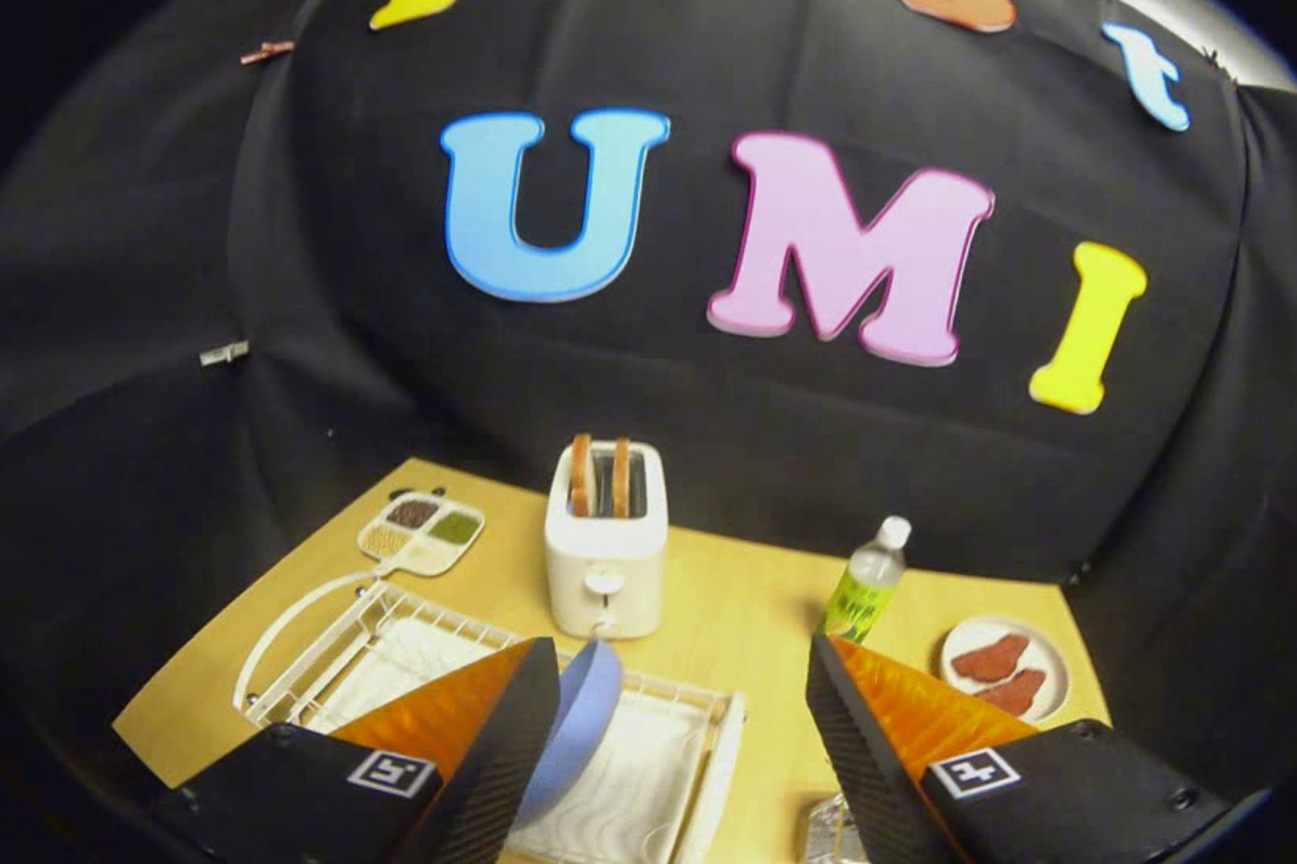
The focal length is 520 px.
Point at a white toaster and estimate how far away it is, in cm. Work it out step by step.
Position in the image: (609, 550)
Edge pixels: (545, 540), (665, 540)
Size in the image = 665 − 545 = 120 px
Actual size ≈ 11.4 cm
Depth = focal length × actual size ÷ size in the image = 520 × 11.4 ÷ 120 = 49.4 cm
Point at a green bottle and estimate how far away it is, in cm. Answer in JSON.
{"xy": [861, 597], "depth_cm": 49.9}
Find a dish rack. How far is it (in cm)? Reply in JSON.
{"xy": [629, 826], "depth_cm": 31.3}
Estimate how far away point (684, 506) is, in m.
0.817
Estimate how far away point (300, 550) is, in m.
0.552
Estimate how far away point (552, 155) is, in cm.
57.8
